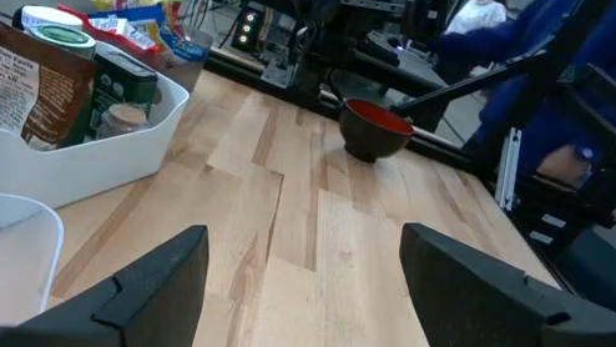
How far does the camera sit from the packet at pixel (33, 74)? Roughly is fine. Say it as you would aloud. -> Twenty-seven centimetres.
For alignment with the packet at pixel (33, 74), would you move the gripper left or right? -> Left.
Which way, up or down in the wrist camera picture, should the jaws move so they point straight at the packet at pixel (33, 74)? -> Up.
